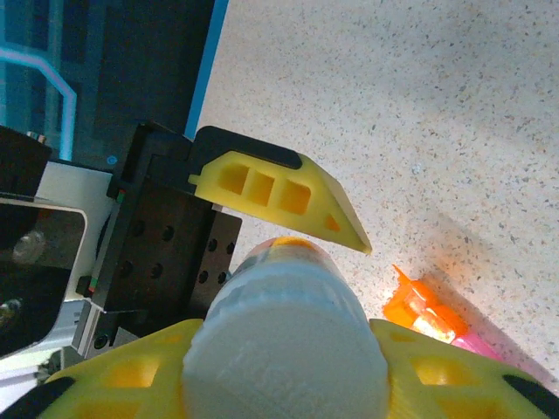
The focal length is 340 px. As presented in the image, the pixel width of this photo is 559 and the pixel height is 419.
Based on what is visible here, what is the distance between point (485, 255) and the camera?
0.252 meters

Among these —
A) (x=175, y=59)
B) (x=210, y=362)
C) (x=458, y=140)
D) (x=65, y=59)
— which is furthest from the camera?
(x=175, y=59)

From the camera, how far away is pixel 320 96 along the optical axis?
0.393 meters

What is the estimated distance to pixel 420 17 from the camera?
29.5 centimetres

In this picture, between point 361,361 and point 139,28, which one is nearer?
point 361,361

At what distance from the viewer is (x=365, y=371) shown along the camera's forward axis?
6.6 cm

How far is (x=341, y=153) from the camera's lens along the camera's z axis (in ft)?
1.201

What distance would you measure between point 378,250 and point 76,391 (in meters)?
0.295

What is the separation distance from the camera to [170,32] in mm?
618

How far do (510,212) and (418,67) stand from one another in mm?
145

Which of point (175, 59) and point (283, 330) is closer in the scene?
point (283, 330)

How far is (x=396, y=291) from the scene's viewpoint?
289 millimetres

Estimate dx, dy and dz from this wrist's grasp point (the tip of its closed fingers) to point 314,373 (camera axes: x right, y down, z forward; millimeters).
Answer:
(5, -4, -28)

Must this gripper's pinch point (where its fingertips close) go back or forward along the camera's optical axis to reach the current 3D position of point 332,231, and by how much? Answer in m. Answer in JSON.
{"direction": "forward", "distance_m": 0.022}

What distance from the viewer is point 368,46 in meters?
0.340

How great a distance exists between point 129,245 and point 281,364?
0.091 m

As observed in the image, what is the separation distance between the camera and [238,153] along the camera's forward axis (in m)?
0.122

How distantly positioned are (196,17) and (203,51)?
0.058 metres

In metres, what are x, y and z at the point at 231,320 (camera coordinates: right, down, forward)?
(-0.009, 0.021, 0.065)

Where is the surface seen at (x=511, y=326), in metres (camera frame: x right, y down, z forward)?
(0.162, 0.079, 0.237)

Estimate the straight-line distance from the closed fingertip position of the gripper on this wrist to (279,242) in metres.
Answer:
0.031

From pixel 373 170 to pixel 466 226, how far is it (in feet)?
0.335

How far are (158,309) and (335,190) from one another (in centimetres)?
9.7

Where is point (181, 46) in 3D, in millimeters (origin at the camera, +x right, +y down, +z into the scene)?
(-188, -314, 640)

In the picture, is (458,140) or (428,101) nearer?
(458,140)

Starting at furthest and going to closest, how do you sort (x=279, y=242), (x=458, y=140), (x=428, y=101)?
(x=428, y=101) → (x=458, y=140) → (x=279, y=242)

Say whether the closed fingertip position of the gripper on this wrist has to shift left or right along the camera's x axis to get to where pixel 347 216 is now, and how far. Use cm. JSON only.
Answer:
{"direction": "right", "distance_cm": 2.1}
